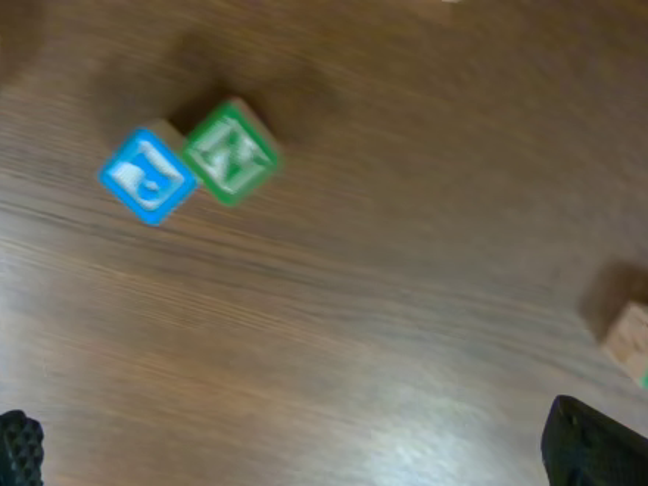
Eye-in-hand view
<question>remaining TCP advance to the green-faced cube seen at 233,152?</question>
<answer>Roughly 117 mm ahead of the tips.</answer>
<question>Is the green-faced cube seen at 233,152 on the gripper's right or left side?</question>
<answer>My answer: left.</answer>
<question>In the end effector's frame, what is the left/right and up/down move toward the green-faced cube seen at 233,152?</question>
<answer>You'd move 17 mm left and 30 mm up.</answer>
